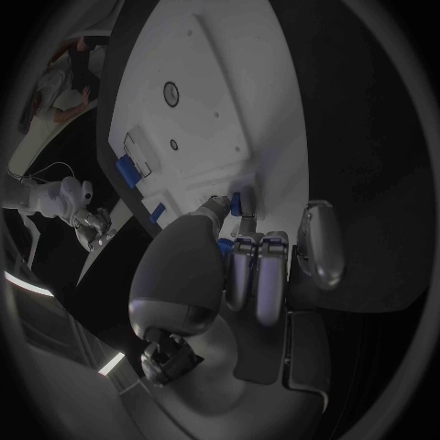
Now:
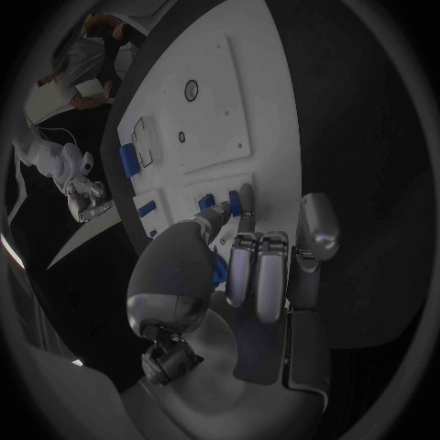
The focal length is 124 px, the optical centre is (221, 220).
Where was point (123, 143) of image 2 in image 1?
[118, 156]
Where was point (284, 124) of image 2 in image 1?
[287, 118]
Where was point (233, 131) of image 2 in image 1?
[227, 134]
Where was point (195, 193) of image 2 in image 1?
[200, 195]
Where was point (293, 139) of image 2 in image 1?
[298, 135]
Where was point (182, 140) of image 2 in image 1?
[175, 148]
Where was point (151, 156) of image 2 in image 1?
[149, 167]
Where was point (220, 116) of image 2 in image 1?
[210, 119]
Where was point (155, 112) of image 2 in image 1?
[140, 120]
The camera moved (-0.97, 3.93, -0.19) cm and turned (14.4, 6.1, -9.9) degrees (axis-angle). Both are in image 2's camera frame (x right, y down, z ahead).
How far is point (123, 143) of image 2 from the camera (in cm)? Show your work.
In image 1: (118, 156)
Lens distortion: too large to triangulate
Depth by eye ≈ 24.3 cm
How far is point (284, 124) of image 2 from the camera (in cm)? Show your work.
In image 1: (287, 118)
Lens distortion: too large to triangulate
Depth by eye ≈ 9.4 cm
